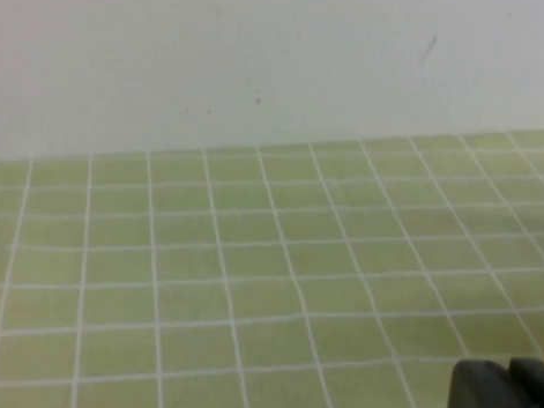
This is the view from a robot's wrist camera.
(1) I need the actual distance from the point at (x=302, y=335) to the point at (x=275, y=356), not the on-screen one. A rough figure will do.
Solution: 3 cm
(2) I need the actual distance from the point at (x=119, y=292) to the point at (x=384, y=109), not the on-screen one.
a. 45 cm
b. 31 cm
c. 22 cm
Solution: b
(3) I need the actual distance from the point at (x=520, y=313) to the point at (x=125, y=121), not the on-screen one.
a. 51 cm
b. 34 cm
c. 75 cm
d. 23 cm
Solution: b
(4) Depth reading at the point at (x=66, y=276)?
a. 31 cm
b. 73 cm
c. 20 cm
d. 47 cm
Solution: d
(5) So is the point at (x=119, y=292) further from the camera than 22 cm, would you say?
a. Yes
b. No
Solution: a
